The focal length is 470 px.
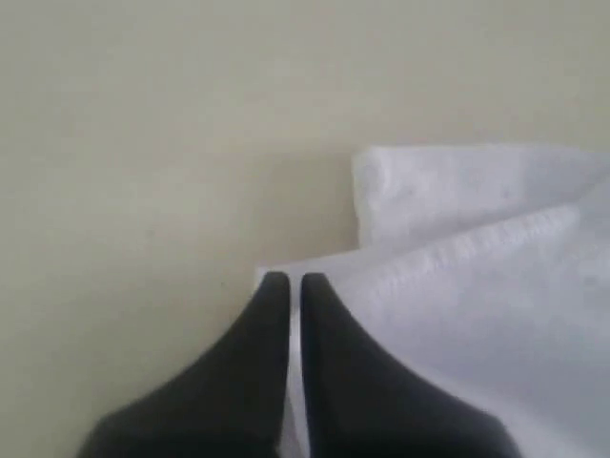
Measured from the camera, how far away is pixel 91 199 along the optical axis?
0.18m

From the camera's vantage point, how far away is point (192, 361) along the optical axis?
6.30 inches

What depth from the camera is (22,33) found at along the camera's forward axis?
0.633 ft

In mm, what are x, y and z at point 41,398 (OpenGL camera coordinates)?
(-87, -63, -157)

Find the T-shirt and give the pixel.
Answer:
(476, 286)

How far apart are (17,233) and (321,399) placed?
15.3cm

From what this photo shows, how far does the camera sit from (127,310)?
6.46 inches

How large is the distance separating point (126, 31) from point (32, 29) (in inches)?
1.43

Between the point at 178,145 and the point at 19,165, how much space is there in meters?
0.06

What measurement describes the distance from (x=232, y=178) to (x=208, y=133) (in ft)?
0.07

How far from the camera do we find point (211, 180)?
0.18m

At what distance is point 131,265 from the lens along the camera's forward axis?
169 millimetres

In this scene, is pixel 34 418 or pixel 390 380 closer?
pixel 390 380

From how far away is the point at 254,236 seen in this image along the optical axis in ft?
0.57

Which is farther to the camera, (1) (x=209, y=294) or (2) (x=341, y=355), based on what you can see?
(1) (x=209, y=294)

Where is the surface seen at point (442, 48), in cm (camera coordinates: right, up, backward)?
(6.2, 7.1, -21.0)

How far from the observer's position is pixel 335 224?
0.18 m

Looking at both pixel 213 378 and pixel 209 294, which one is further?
pixel 209 294
